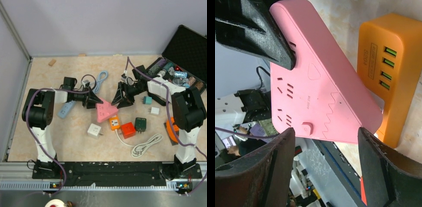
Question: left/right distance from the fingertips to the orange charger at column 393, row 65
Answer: 2.0 in to the right

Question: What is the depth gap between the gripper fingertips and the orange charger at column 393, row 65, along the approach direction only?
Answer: 1.3 in

